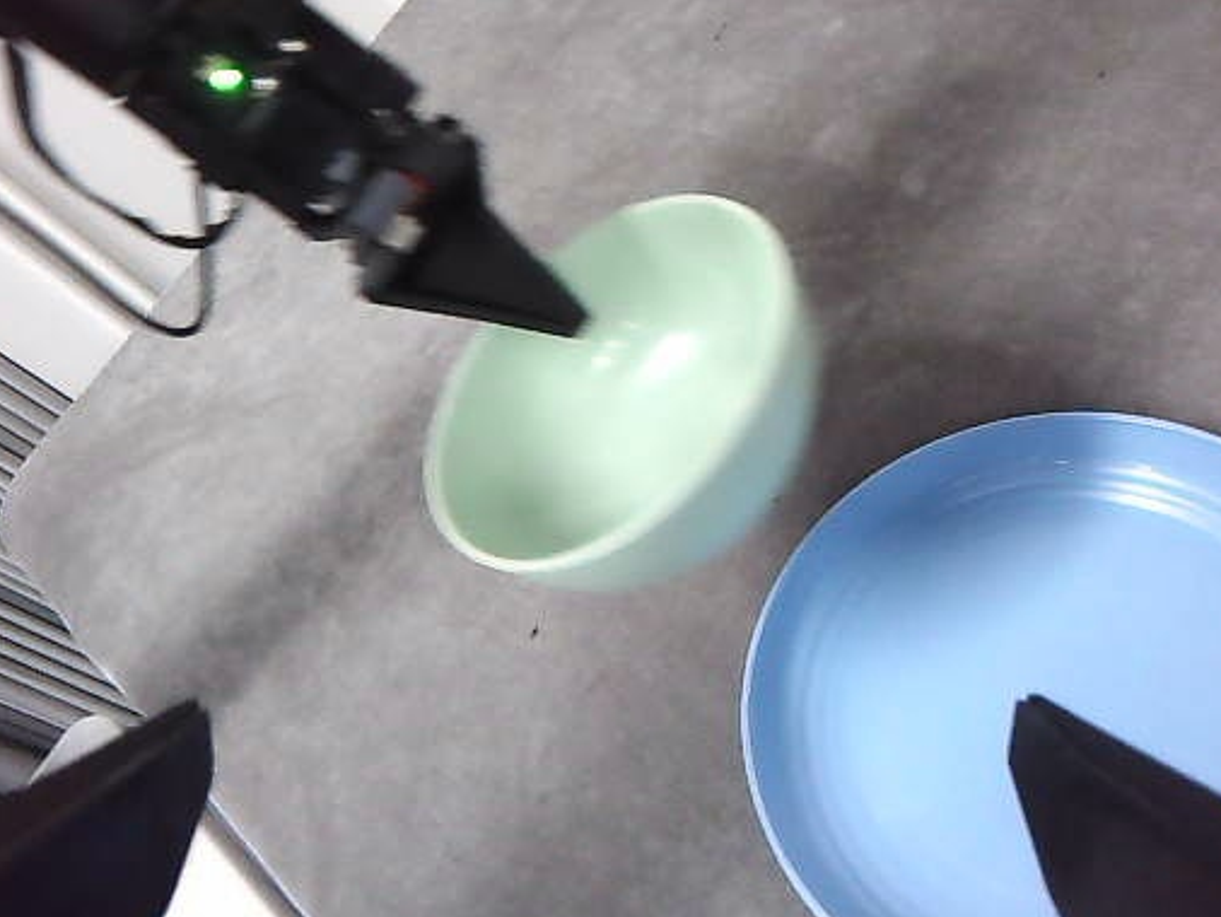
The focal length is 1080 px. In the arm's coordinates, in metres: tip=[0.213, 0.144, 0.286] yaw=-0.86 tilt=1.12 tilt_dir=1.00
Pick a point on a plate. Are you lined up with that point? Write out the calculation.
Plate: pixel (1130, 570)
Going straight down, the gripper lands: below the picture
Error right in the picture ≈ 0.055 m
Error up in the picture ≈ 0.150 m
Picture right, in the arm's axes = (cos(yaw), sin(yaw)) = (cos(-0.86), sin(-0.86)) = (0.652, -0.758)
Picture up, in the arm's axes = (-sin(yaw), cos(yaw)) = (0.758, 0.652)
Move = error right * picture right + error up * picture up = 0.055 * (0.652, -0.758) + 0.150 * (0.758, 0.652) = (0.150, 0.056) m
Target = tip + move = (0.213, 0.144) + (0.150, 0.056) = (0.363, 0.200) m
Distance to move = sqrt(0.150^2 + 0.056^2) = 0.160 m
Lined up (within 0.02 m)? 0.160 >= 0.02, so no
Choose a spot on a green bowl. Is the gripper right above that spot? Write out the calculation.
Green bowl: pixel (604, 457)
Going straight down, the gripper lands: below the picture
Error right in the picture ≈ -0.106 m
Error up in the picture ≈ 0.210 m
Picture right, in the arm's axes = (cos(yaw), sin(yaw)) = (cos(-0.86), sin(-0.86)) = (0.652, -0.758)
Picture up, in the arm's axes = (-sin(yaw), cos(yaw)) = (0.758, 0.652)
Move = error right * picture right + error up * picture up = -0.106 * (0.652, -0.758) + 0.210 * (0.758, 0.652) = (0.090, 0.217) m
Target = tip + move = (0.213, 0.144) + (0.090, 0.217) = (0.303, 0.361) m
Distance to move = sqrt(0.090^2 + 0.217^2) = 0.235 m
Lined up (within 0.02 m)? 0.235 >= 0.02, so no
